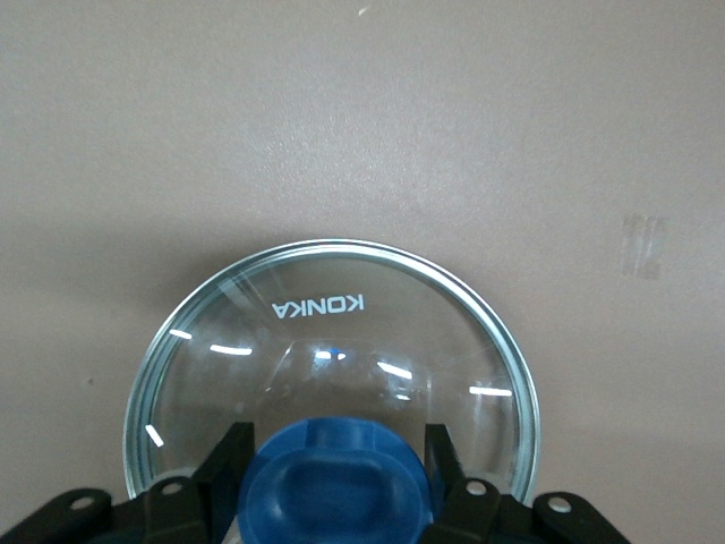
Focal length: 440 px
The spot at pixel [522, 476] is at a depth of 18.6 centimeters.
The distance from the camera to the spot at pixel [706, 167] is 20.1 centimeters.
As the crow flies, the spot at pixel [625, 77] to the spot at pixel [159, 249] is 21.5 centimeters.
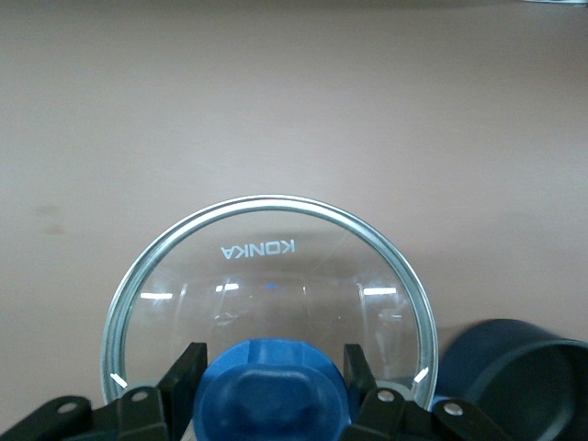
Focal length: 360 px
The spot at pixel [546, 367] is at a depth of 35.6 centimeters.
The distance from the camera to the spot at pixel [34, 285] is 36.7 centimeters.
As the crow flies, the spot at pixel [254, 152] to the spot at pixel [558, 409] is 40.8 centimeters.
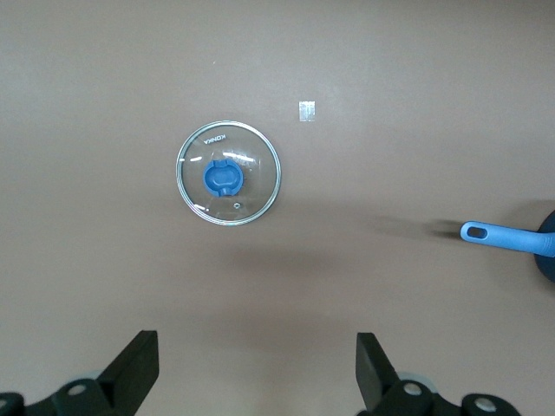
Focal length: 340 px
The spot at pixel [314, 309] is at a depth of 59.7 centimeters.
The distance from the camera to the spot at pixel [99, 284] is 60.7 centimeters.
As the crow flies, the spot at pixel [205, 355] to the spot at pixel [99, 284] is 23.5 centimeters.
